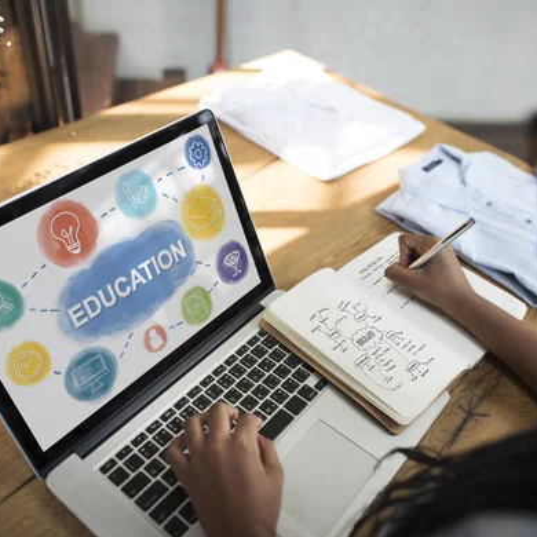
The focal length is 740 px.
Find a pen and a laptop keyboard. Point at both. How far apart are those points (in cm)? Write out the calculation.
Pen: pixel (444, 244), depth ≈ 85.6 cm
Laptop keyboard: pixel (226, 383), depth ≈ 76.5 cm
Difference in the image plane ≈ 29.1 cm
Depth difference = 85.6 − 76.5 = 9.1 cm
Distance = √(difference in the image plane² + depth difference²) = √(29.1² + 9.1²) = 30.5 cm
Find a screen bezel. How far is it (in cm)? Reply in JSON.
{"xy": [35, 201], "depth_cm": 67.4}
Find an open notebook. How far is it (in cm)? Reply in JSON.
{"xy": [380, 335], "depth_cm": 80.3}
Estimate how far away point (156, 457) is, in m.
0.702
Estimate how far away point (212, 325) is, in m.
0.814
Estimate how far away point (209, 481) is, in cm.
65.5
